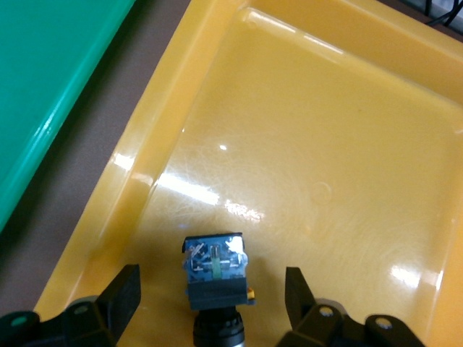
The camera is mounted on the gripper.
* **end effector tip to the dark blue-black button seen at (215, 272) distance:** 10 mm
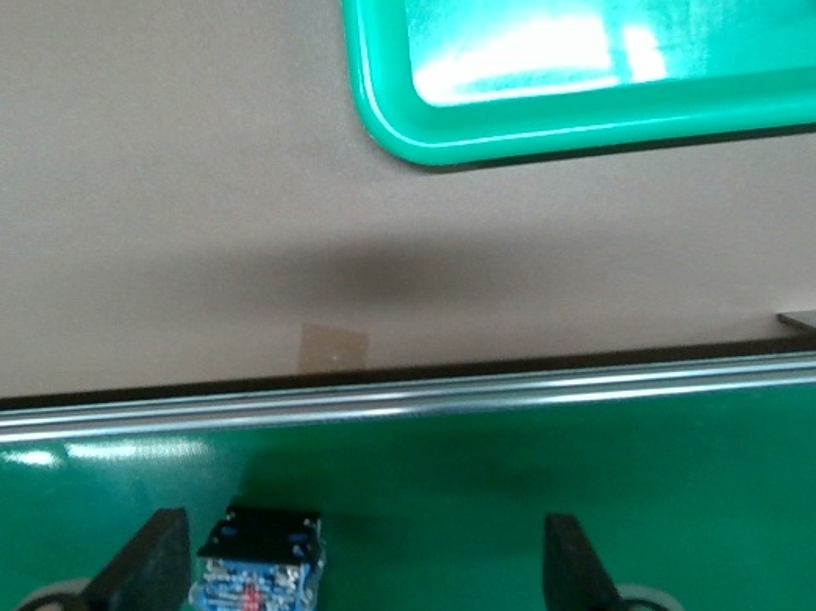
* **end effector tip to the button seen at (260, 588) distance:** 39 mm
